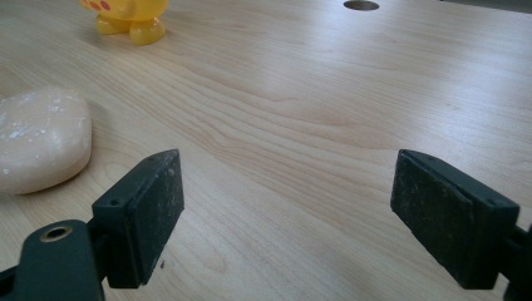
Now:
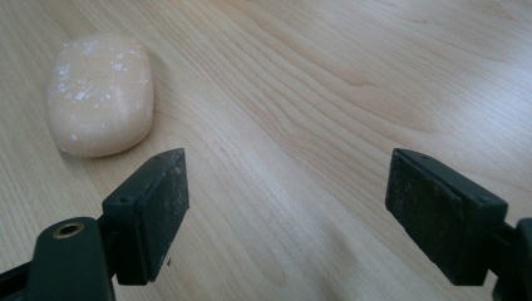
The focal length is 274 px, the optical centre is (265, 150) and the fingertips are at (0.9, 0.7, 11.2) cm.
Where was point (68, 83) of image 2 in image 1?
[2, 127]
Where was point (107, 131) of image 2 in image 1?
[41, 160]
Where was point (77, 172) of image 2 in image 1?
[9, 210]
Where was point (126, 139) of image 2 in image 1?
[62, 167]
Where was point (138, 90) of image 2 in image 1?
[75, 125]
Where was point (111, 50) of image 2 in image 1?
[48, 98]
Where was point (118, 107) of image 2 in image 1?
[54, 139]
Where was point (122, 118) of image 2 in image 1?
[57, 148]
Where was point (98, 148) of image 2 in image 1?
[32, 179]
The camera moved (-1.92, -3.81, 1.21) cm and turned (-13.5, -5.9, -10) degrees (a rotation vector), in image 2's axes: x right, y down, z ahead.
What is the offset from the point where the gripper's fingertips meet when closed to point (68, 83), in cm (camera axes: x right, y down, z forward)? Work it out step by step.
Match in image 1: (2, 127)
Lens distortion: small
With the camera's turn undone = (2, 127) rotated by (13.5, 5.9, 10) degrees = (50, 22)
Disparity in y = 22 - 83 = -61 px
Pixels from centre = 22 - 150 = -128 px
Depth = (focal length × move down - pixels from centre × move ahead) / disparity = (274 × (-3.81) - (-128) × 1.21) / (-61) = (-1043.94 - (-154.88)) / (-61) = -889.06 / (-61) = 14.6 cm
Right of the camera ≈ -10.7 cm
Down from the camera ≈ -3.6 cm
From the fingertips = (right, down, depth) - fingertips = (-10.7, -3.6, 14.6) - (0.9, 0.7, 11.2) = (-11.6, -4.3, 3.4) cm
Between the fingers? no
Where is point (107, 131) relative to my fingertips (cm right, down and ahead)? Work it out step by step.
Match in image 1: (41, 160)
Lens distortion: small
With the camera's turn undone = (41, 160) rotated by (13.5, 5.9, 10) degrees = (85, 61)
Disparity in y = 61 - 131 = -70 px
Pixels from centre = 61 - 150 = -89 px
Depth = (focal length × move down - pixels from centre × move ahead) / disparity = (274 × (-3.81) - (-89) × 1.21) / (-70) = (-1043.94 - (-107.69)) / (-70) = -936.25 / (-70) = 13.4 cm
Right of the camera = (x - centre x) × depth / focal length = (107 - 265) × 13.4 / 274 = -7.7 cm
Down from the camera = (y - centre y) × depth / focal length = (131 - 150) × 13.4 / 274 = -0.9 cm
From the fingertips = (right, down, depth) - fingertips = (-7.7, -0.9, 13.4) - (0.9, 0.7, 11.2) = (-8.6, -1.6, 2.2) cm
Between the fingers? no
